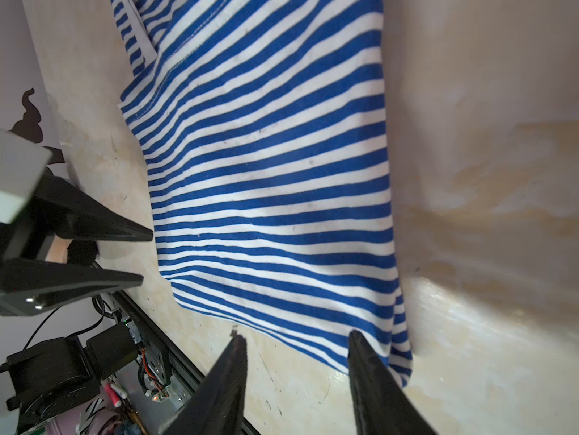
Q: Can you measure the surface at column 260, row 249 to the surface at column 552, row 209?
A: ~132 mm
Q: What's the range from the camera to the surface at column 552, row 209?
A: ~78 mm
Q: Tell me whether the surface at column 477, row 17 is closer to the camera than the surface at column 135, row 128. (Y/N)
A: Y
